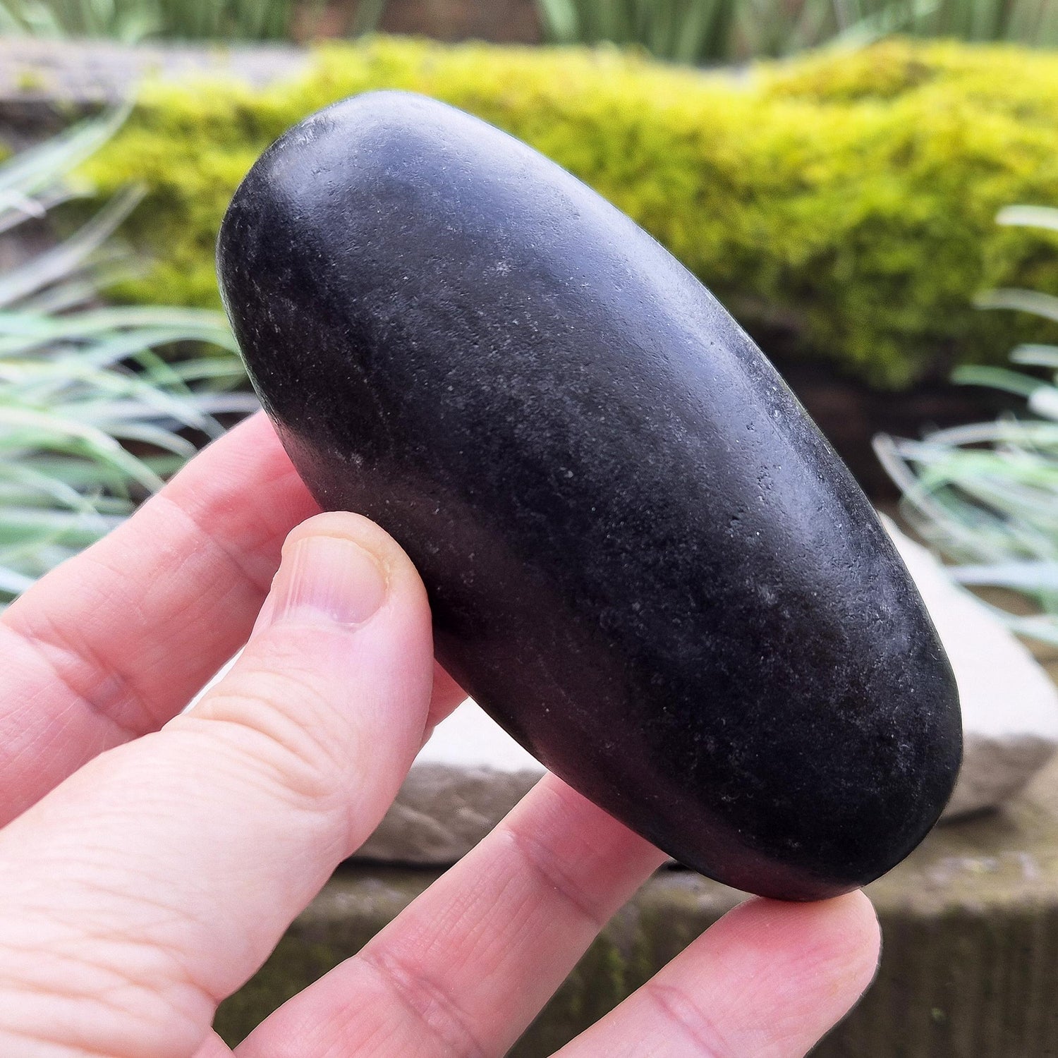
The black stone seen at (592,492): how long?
~11.2 cm
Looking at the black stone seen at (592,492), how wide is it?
~5.0 cm
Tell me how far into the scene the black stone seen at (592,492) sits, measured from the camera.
~18.0 cm
